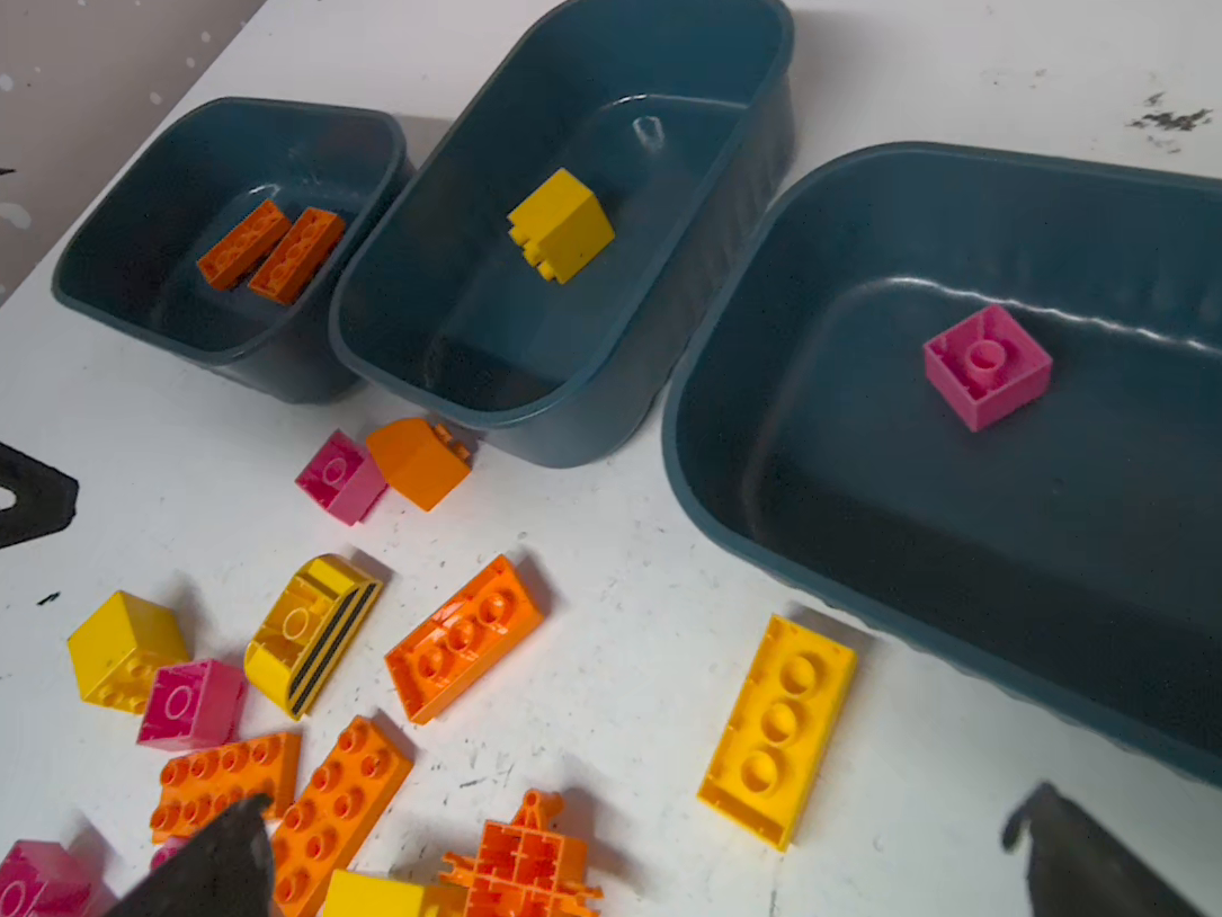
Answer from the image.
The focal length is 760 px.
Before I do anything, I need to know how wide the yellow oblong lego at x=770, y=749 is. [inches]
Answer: 1.3 inches
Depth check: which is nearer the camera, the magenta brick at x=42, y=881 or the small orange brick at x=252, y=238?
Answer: the magenta brick
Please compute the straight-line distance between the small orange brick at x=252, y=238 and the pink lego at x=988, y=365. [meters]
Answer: 0.465 meters
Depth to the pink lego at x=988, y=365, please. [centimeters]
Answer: 28.7 centimeters
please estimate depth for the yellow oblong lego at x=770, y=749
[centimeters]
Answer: 25.5 centimeters
